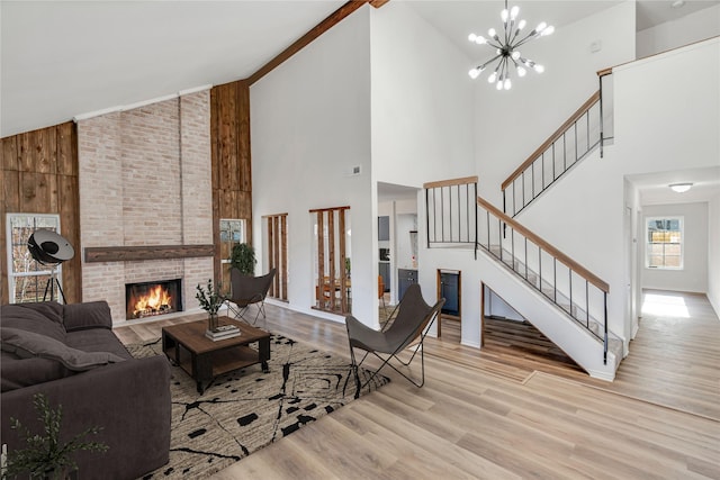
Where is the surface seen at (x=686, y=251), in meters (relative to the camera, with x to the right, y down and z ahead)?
(8.55, 0.29, 8.54)

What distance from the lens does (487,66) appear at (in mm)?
6727

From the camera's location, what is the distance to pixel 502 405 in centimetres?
285

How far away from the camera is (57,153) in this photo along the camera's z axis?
5133 millimetres

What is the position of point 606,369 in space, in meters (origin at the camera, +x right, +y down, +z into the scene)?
(2.56, 1.34, 3.39)

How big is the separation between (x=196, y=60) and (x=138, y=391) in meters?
4.29

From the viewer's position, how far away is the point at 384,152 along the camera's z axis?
16.6 ft

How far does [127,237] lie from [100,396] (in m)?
4.69

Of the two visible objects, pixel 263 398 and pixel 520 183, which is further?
pixel 520 183

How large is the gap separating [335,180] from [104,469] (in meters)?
4.48

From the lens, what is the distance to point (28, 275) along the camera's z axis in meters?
4.98

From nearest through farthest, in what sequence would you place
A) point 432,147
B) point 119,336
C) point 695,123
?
point 695,123
point 119,336
point 432,147

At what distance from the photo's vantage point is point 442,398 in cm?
297

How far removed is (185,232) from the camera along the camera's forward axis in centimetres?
627

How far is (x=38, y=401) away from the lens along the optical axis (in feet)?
5.40

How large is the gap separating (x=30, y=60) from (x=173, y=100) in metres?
4.25

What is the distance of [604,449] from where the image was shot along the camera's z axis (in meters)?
2.27

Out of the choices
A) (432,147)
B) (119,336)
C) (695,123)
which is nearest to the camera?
(695,123)

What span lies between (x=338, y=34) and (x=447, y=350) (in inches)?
206

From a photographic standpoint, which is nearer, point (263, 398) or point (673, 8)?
point (263, 398)

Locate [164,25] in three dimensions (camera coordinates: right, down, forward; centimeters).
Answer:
(-173, -191, 290)

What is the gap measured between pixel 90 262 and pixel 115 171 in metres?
1.55

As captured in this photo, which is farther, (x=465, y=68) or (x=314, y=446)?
(x=465, y=68)
